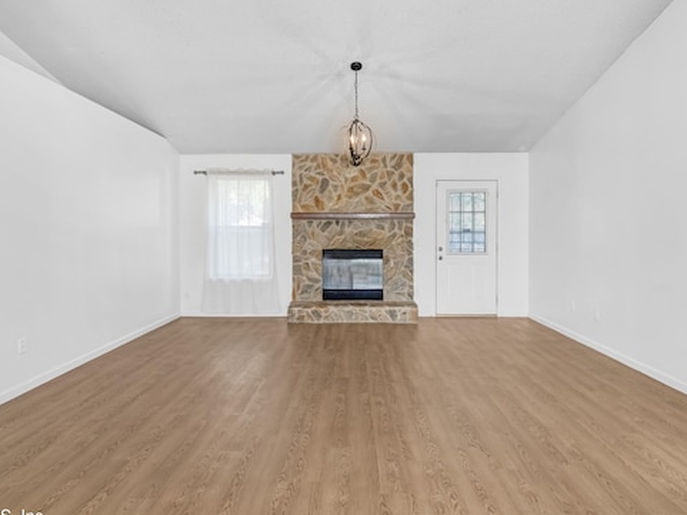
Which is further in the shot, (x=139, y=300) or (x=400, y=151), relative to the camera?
(x=400, y=151)

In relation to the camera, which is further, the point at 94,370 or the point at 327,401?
the point at 94,370

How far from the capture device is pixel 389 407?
3.18 meters

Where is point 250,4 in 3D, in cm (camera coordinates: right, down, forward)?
(-79, -216, 351)

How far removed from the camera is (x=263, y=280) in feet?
21.7

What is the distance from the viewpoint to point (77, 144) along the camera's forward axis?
4089 millimetres

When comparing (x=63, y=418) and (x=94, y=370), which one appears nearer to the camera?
(x=63, y=418)

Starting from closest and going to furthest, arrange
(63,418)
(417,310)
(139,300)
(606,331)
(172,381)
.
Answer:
(63,418) → (172,381) → (606,331) → (139,300) → (417,310)

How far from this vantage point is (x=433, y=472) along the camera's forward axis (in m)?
2.30

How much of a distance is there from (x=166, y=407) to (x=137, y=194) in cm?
310

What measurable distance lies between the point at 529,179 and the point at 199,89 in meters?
4.92

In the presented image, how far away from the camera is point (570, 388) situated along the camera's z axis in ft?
11.7

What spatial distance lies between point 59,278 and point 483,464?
3.82 m

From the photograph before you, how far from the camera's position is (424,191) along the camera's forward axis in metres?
6.62

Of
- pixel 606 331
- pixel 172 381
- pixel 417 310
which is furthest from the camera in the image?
pixel 417 310

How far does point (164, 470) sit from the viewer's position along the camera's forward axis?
234 centimetres

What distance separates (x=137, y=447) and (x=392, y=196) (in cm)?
497

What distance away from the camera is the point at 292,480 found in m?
2.24

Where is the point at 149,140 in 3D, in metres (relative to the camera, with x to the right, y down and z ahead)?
(-2.58, -1.56, 5.56)

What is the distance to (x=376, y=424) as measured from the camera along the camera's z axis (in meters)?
2.88

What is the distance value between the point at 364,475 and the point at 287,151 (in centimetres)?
515

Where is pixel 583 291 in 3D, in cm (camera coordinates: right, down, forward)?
(280, 39, 494)

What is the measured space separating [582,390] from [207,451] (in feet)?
9.60
